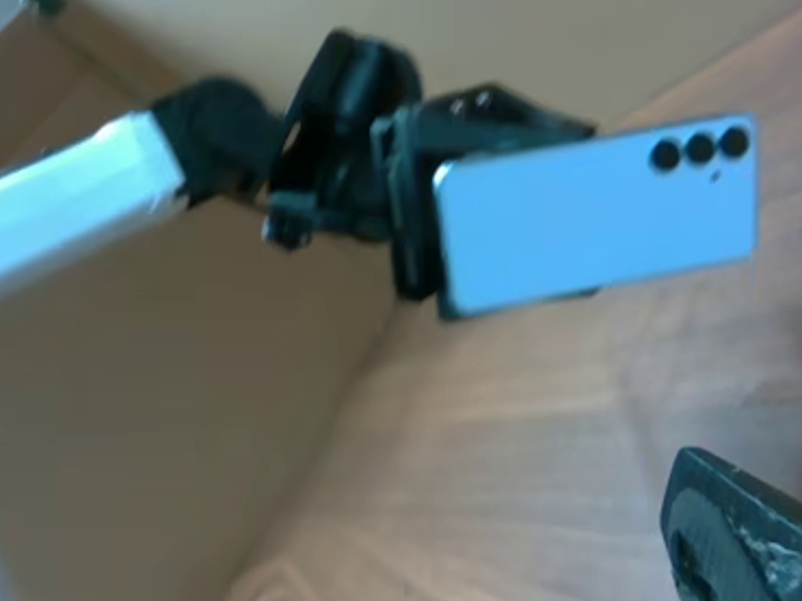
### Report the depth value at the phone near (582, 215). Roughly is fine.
305mm

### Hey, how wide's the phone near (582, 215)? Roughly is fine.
66mm

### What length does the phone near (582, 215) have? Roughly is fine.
141mm

